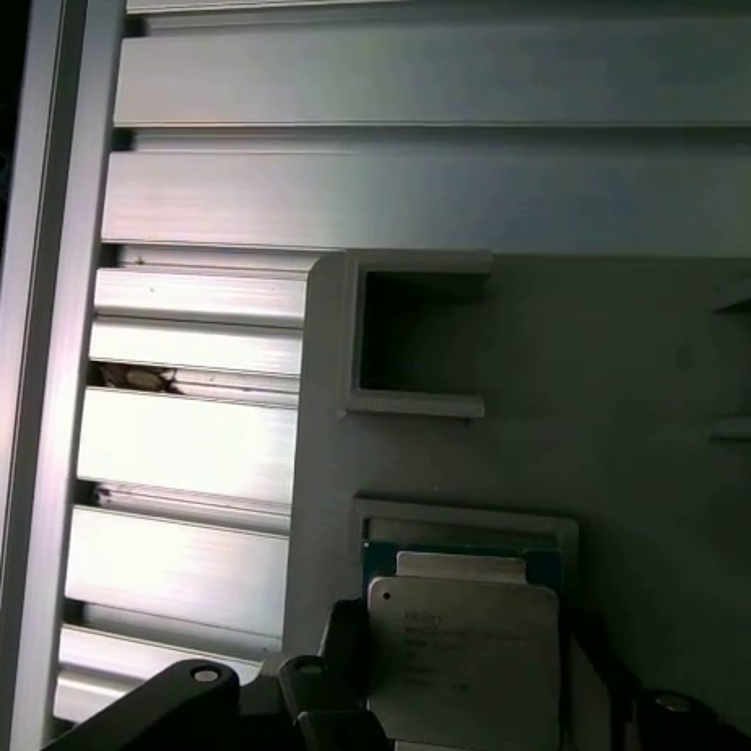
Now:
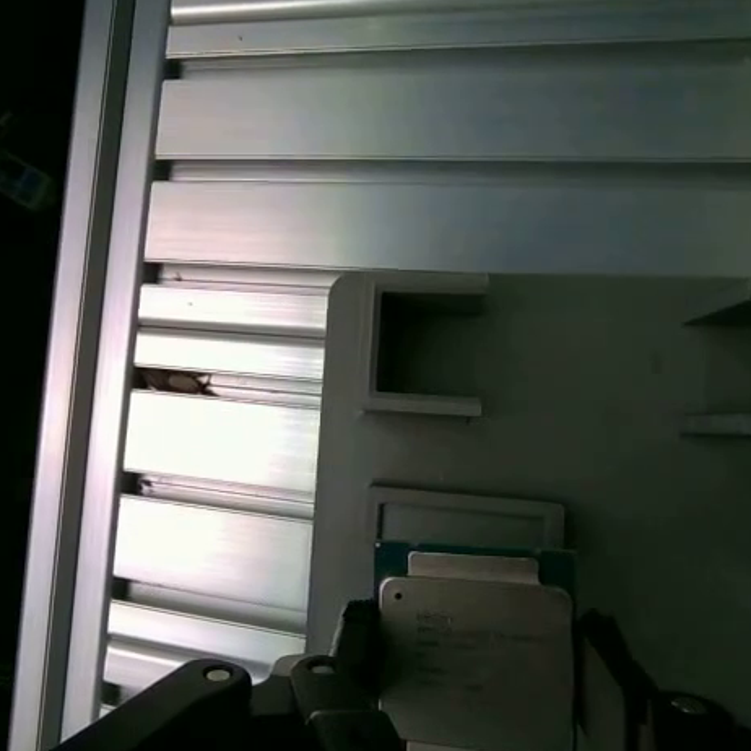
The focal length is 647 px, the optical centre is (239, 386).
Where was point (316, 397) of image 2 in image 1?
[292, 395]
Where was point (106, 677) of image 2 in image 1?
[56, 712]
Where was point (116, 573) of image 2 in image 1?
[68, 593]
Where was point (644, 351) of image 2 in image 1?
[669, 343]
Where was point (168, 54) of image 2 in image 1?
[128, 9]
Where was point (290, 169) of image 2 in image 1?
[264, 138]
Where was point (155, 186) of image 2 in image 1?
[113, 157]
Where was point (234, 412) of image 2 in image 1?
[201, 411]
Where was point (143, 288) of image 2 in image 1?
[100, 272]
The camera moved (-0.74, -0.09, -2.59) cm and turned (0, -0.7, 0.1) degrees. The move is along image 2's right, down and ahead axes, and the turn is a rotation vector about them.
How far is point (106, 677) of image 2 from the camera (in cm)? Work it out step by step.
Match in image 1: (56, 712)
Lens distortion: small
With the camera's turn undone = (56, 712) rotated by (0, 0.7, -0.1) degrees = (65, 711)
Disparity in x = 65 - 106 = -41 px
Pixels from centre = 65 - 239 = -174 px
Depth = (focal length × move right - pixels from centre × move ahead) / disparity = (647 × (-0.74) - (-174) × (-2.59)) / (-41) = (-478.78 - 450.66) / (-41) = -929.44 / (-41) = 22.7 cm
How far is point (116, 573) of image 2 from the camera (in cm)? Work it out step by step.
Match in image 1: (68, 593)
Lens distortion: small
With the camera's turn undone = (68, 593) rotated by (0, 0.7, -0.1) degrees = (77, 593)
Disparity in x = 77 - 116 = -39 px
Pixels from centre = 77 - 239 = -162 px
Depth = (focal length × move right - pixels from centre × move ahead) / disparity = (647 × (-0.74) - (-162) × (-2.59)) / (-39) = (-478.78 - 419.58) / (-39) = -898.36 / (-39) = 23.0 cm
